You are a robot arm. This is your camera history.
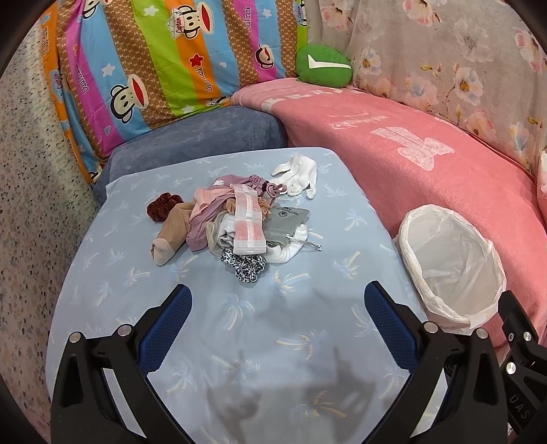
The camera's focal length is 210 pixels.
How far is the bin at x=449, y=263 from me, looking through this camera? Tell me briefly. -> Maybe 0.360 m.
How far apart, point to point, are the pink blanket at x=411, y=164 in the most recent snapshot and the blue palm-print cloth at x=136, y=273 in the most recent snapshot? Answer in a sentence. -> It's about 0.604 m.
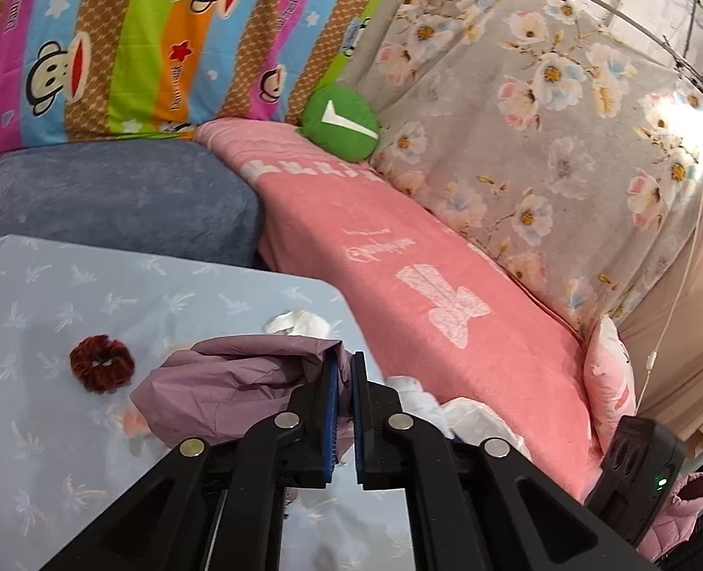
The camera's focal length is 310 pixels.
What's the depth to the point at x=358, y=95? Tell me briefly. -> Looks like 1.156 m.
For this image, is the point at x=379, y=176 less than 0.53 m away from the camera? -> No
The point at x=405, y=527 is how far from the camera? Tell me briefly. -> Close to 0.289 m.
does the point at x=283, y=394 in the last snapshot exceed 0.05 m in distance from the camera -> Yes
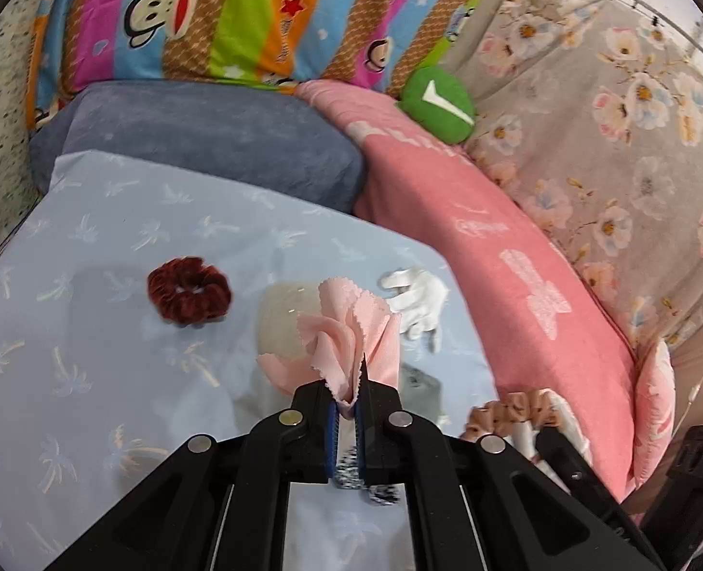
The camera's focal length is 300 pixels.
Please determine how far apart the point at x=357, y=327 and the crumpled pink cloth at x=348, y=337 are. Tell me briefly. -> Roughly 0.008 m.
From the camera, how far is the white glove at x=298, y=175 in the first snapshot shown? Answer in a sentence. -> I'd say 0.416 m.
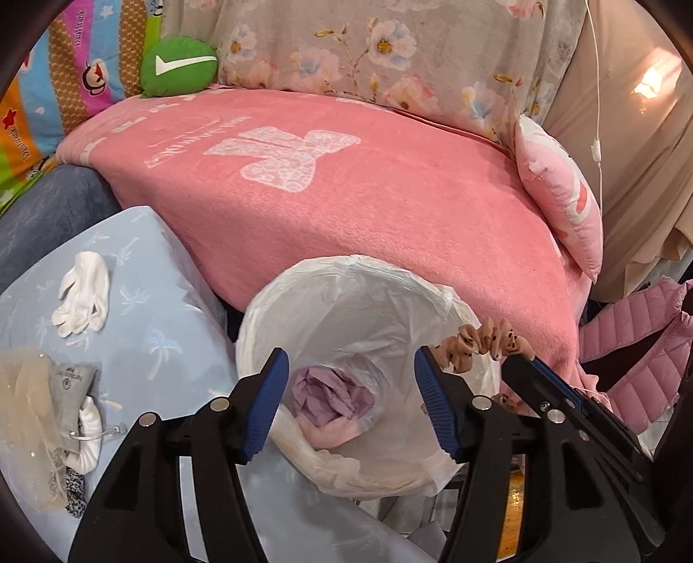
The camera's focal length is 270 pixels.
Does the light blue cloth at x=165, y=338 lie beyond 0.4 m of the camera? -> No
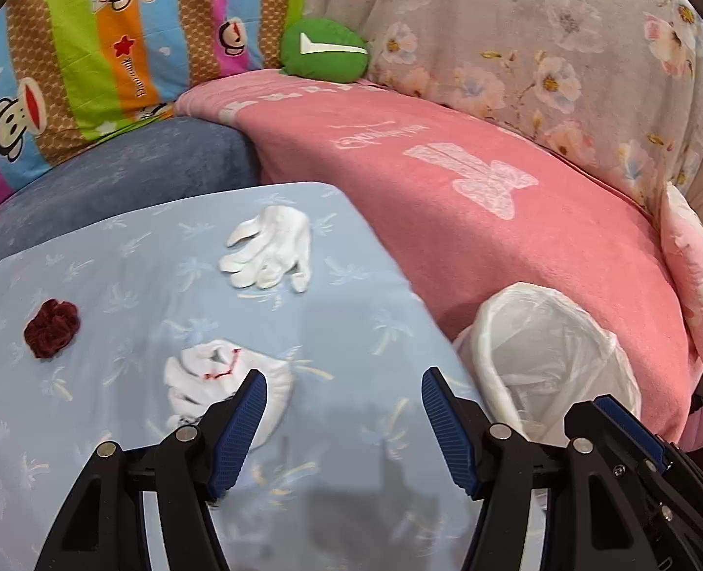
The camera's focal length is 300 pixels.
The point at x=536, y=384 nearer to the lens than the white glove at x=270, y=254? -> No
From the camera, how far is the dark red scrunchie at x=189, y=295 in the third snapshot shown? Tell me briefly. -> Roughly 0.227 m from the viewpoint.
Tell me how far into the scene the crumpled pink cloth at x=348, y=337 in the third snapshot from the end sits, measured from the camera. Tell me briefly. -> About 0.114 m from the camera.
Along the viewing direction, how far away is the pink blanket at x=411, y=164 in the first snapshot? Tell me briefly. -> About 0.403 m.
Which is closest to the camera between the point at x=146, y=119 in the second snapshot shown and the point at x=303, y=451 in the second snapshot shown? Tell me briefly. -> the point at x=303, y=451 in the second snapshot shown
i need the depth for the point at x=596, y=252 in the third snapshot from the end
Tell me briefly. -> 0.804 m, roughly.
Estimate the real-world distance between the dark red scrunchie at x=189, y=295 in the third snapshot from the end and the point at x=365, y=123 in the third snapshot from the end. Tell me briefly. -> 0.699 m or so.
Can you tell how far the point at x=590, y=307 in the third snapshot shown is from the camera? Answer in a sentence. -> It's about 0.739 m away.
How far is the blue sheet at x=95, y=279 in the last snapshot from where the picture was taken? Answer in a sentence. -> It's 0.263 m away.
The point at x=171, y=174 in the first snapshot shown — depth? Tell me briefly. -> About 0.508 m from the camera.
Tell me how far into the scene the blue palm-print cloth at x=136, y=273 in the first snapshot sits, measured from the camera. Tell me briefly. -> Maybe 0.294 m.
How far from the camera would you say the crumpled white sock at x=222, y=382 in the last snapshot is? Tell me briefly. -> About 0.208 m.
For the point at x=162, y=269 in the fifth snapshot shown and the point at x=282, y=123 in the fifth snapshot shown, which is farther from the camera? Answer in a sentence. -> The more distant is the point at x=282, y=123 in the fifth snapshot shown.
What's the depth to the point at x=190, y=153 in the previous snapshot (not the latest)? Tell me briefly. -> Roughly 0.354 m.
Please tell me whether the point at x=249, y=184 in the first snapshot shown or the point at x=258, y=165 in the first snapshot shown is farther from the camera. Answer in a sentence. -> The point at x=258, y=165 in the first snapshot shown is the farther one.
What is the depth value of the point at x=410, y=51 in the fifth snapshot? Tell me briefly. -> Approximately 0.817 m.
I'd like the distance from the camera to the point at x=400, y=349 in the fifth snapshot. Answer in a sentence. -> It's about 0.263 m away.
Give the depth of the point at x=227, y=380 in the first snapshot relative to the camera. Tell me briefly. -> Roughly 0.186 m from the viewpoint.
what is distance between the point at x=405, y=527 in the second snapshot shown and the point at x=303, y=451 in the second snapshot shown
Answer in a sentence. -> It's about 0.348 m.
